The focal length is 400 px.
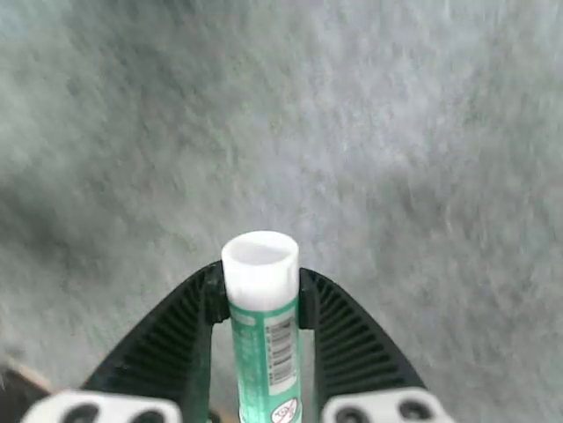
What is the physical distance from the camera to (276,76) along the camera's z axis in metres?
0.248

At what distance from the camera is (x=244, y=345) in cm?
12.3

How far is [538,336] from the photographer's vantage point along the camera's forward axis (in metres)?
0.273

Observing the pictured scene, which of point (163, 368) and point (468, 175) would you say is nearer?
point (163, 368)

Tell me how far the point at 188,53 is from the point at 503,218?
0.229 m

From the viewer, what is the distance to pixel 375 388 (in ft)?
0.273

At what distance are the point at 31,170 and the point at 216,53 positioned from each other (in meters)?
0.135

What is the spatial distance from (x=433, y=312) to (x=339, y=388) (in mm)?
203

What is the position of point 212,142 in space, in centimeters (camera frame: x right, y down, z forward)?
(-4.9, -4.4, 25.0)

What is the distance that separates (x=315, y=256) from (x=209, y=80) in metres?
0.130

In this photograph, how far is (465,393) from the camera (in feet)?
0.892

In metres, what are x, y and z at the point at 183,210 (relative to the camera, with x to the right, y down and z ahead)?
(-0.068, -0.001, 0.253)

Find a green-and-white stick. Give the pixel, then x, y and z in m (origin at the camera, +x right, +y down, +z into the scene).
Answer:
[261,327], at (-0.008, 0.034, 0.118)

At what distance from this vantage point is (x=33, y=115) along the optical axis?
0.242 metres

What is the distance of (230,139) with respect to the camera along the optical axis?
25.1 centimetres

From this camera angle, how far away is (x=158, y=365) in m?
0.087

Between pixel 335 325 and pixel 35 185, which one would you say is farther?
pixel 35 185
